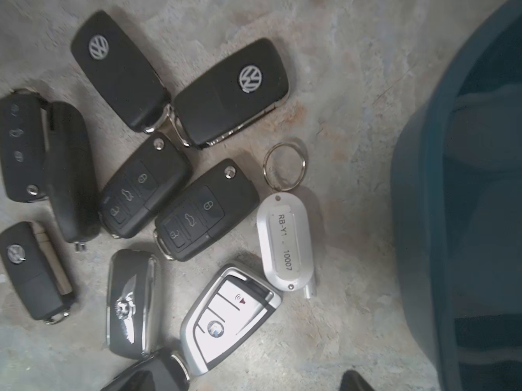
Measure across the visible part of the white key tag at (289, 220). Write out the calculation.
Physical size ≈ 3.0 cm
Edge pixels: (257, 223), (308, 219)
Apparent size = sqrt((308 - 257)^2 + (223 - 219)^2) = 51 px
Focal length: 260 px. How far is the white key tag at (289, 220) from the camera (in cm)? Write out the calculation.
Distance from the camera = focal length * physical size / apparent size = 260 * 3.0 / 51 = 15.3 cm
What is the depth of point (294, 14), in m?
0.155
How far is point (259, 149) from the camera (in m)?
0.165
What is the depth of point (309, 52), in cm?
15.5
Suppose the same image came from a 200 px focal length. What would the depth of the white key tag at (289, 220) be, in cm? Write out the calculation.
Distance from the camera = focal length * physical size / apparent size = 200 * 3.0 / 51 = 11.8 cm
